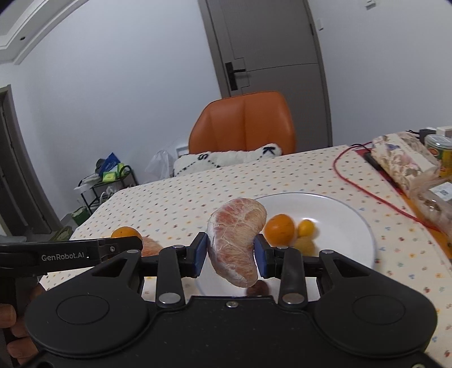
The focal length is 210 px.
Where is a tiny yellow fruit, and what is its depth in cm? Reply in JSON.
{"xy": [306, 228], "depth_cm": 25.5}
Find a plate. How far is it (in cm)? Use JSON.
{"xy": [342, 230], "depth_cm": 23.7}
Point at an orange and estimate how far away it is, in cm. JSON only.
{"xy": [280, 228], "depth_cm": 24.9}
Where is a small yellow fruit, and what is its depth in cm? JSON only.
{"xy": [305, 244], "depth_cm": 22.8}
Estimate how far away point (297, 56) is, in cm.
141.0
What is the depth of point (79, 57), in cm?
134.5
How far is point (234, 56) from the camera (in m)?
1.436
